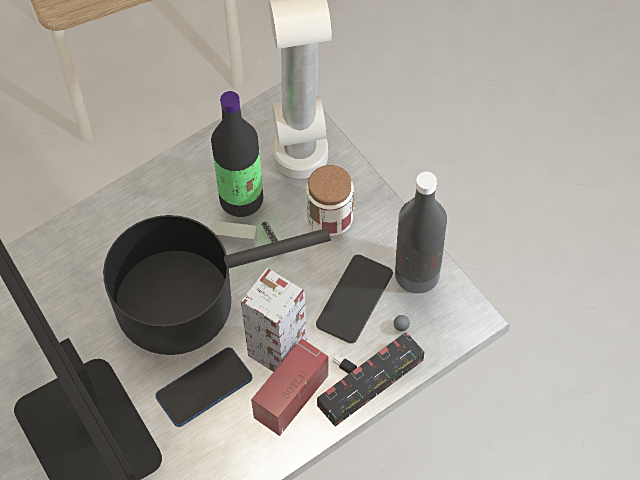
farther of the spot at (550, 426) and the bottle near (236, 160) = spot at (550, 426)
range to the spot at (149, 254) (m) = 2.46
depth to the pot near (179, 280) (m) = 2.44
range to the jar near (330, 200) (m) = 2.38
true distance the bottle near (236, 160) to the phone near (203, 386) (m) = 0.37
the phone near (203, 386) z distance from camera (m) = 2.35
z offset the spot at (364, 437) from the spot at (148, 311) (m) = 0.65
